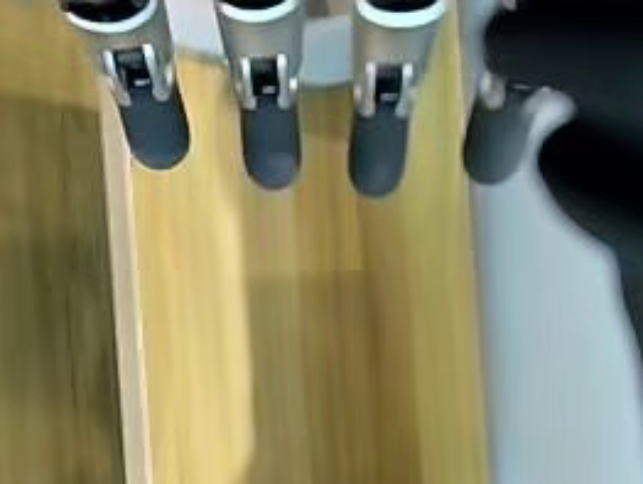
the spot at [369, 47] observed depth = 5.4 inches
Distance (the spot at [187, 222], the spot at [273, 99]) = 8.3 inches
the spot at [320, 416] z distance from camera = 17.6 inches
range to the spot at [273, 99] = 6.4 inches
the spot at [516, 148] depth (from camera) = 5.7 inches
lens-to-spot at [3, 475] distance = 17.9 inches
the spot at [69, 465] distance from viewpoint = 19.4 inches
